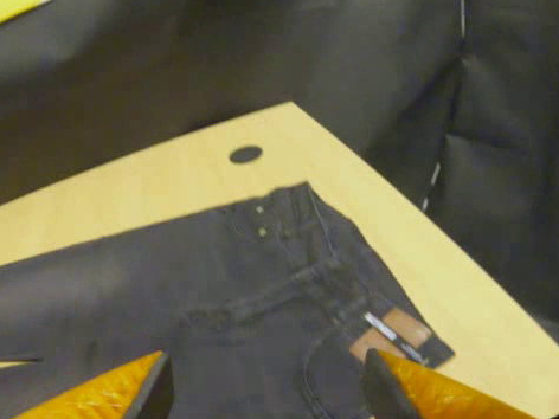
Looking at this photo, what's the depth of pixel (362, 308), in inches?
13 inches
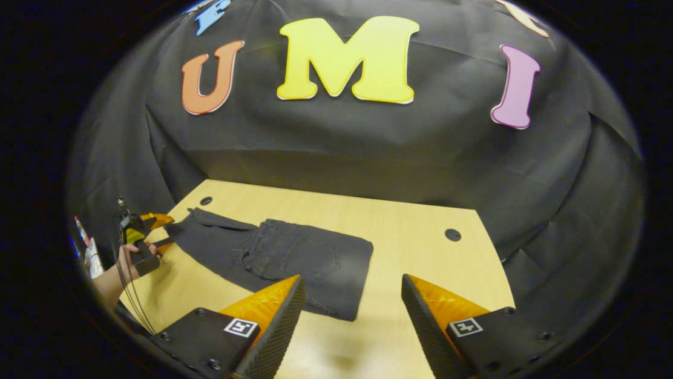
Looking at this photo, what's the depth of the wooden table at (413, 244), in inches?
20 inches
